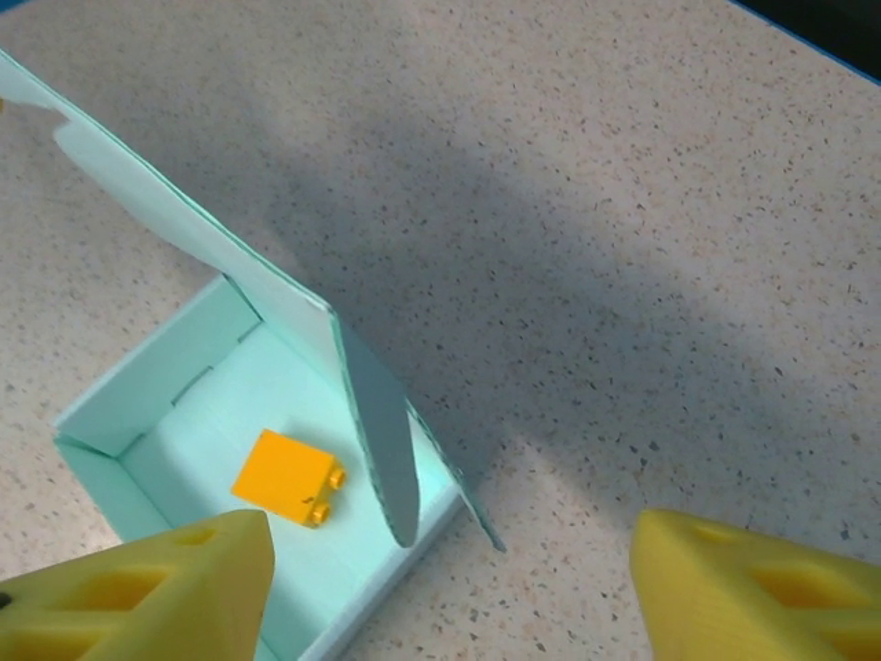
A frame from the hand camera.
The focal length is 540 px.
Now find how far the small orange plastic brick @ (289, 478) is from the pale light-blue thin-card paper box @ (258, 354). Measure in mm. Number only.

77

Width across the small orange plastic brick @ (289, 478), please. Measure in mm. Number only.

41

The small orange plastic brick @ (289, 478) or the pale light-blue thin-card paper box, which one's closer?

small orange plastic brick

